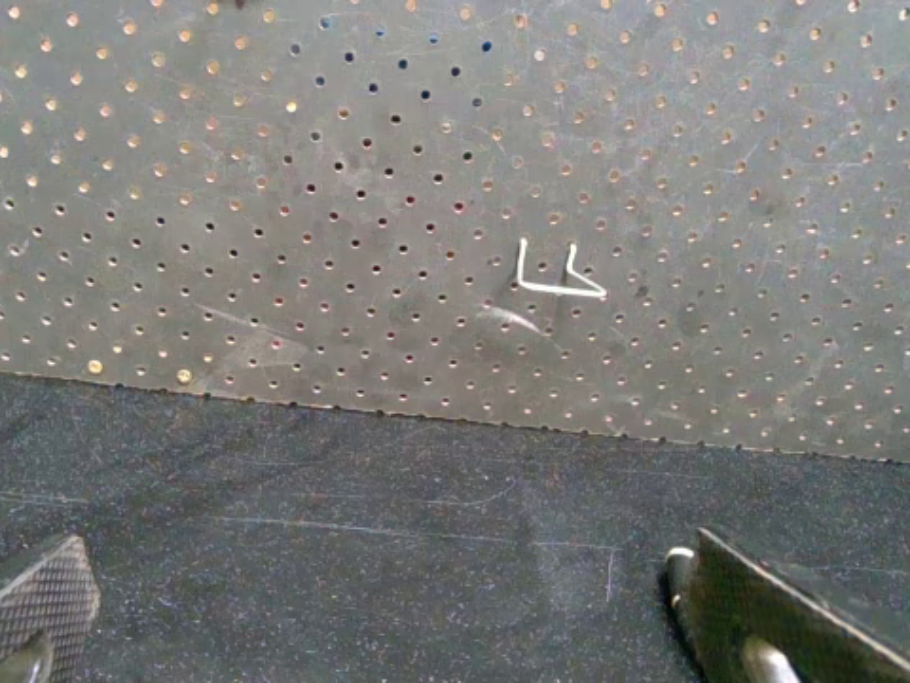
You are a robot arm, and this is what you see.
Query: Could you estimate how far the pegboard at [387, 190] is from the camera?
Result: 32.4 centimetres
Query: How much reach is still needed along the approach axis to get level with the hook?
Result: 24.2 centimetres
